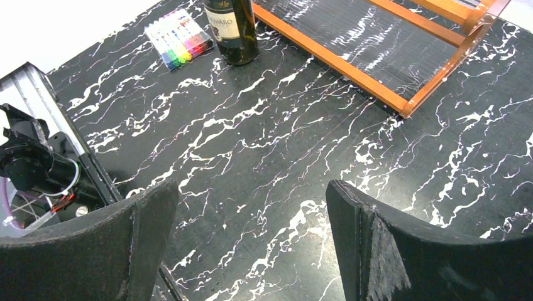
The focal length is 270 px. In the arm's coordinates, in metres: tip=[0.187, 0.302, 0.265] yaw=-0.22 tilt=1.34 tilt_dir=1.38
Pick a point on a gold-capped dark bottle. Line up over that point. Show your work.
Gold-capped dark bottle: pixel (230, 15)
Where the gripper would land: (286, 247)
Gap right in the image ≈ -0.060 m
Gap up in the image ≈ 0.321 m
Image right, in the arm's axes = (cos(yaw), sin(yaw)) = (cos(-0.22), sin(-0.22)) = (0.976, -0.218)
Image up, in the arm's axes = (-sin(yaw), cos(yaw)) = (0.218, 0.976)
Move = gap right × image right + gap up × image up = -0.060 × (0.976, -0.218) + 0.321 × (0.218, 0.976) = (0.011, 0.326) m
New position = tip + move = (0.187, 0.302) + (0.011, 0.326) = (0.198, 0.628) m
Length of the move = √(0.011² + 0.326²) = 0.326 m
Lined up to begin with (within 0.02 m)? 0.326 ≥ 0.02, so no
